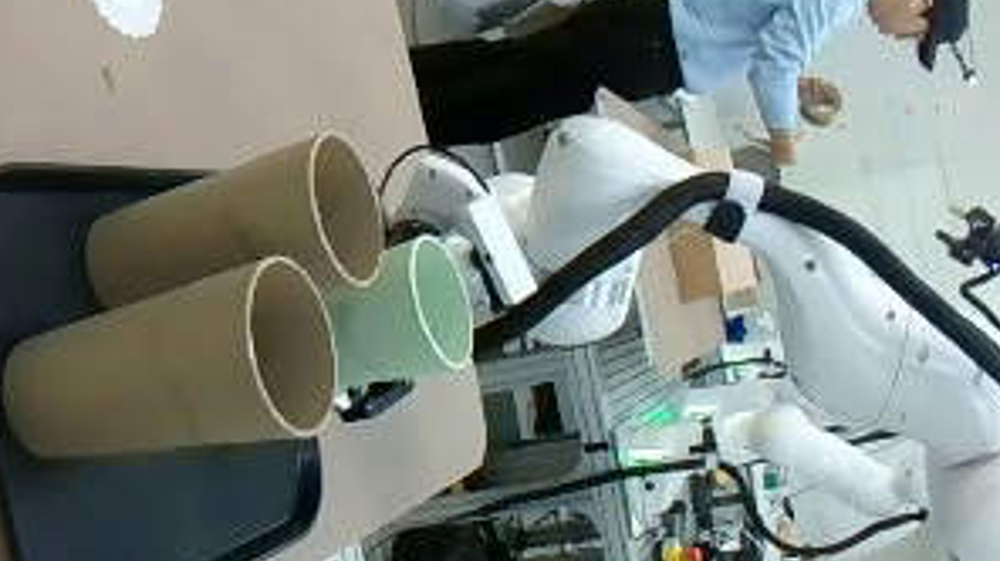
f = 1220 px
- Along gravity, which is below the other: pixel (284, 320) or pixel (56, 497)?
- It's pixel (56, 497).
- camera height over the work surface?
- The camera is at 42.7 cm.
